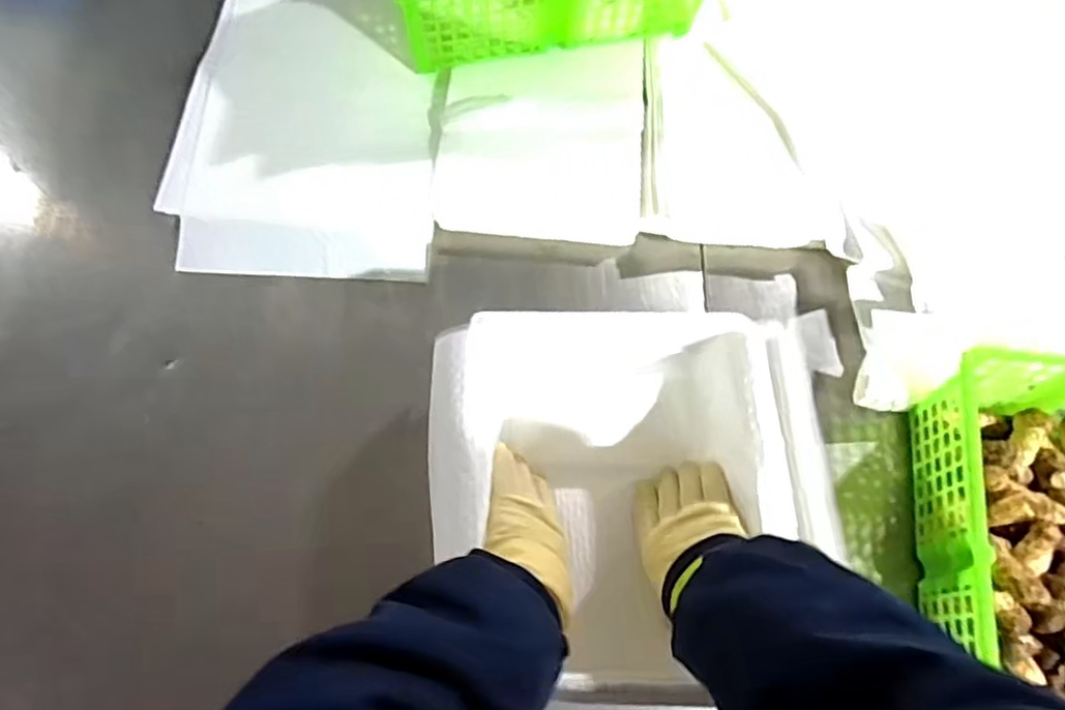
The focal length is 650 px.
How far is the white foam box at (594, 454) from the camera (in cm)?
52.3
